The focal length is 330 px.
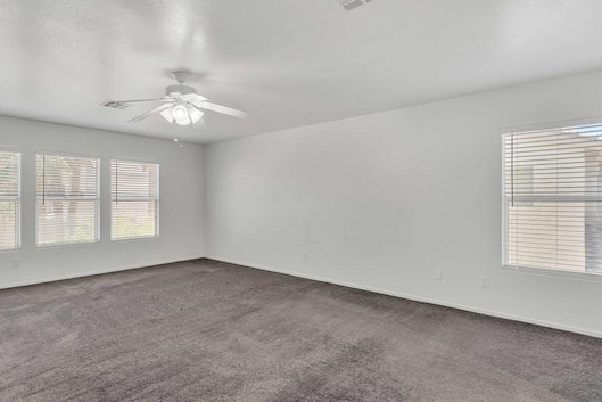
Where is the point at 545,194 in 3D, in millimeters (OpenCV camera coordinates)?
(2555, -73, 3690)

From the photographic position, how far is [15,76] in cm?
309

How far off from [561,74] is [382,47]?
206cm

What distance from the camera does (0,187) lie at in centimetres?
458

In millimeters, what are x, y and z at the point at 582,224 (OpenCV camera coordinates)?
(2773, 237, 3511)

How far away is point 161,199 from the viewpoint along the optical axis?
6.60 m

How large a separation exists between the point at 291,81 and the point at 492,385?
313 centimetres

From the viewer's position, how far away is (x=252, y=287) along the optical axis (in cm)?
500

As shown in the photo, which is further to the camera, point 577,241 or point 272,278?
point 272,278

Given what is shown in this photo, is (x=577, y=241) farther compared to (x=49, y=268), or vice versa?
(x=49, y=268)

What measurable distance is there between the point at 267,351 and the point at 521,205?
10.3 feet

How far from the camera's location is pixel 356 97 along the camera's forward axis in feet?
13.5

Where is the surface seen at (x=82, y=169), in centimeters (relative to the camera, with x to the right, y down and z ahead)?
(-378, -55, 547)

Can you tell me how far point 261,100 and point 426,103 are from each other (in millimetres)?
2128

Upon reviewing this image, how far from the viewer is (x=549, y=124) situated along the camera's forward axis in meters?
3.65

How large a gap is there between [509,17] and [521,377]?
102 inches

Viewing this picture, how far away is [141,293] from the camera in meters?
4.58

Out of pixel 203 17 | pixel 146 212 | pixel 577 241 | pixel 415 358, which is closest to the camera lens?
pixel 203 17

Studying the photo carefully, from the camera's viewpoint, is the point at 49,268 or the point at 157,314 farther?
the point at 49,268

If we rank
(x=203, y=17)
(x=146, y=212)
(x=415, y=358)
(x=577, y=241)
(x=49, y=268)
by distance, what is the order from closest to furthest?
(x=203, y=17) → (x=415, y=358) → (x=577, y=241) → (x=49, y=268) → (x=146, y=212)

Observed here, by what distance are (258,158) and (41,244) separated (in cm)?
388

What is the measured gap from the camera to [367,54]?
113 inches

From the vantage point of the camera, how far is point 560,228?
3.62 metres
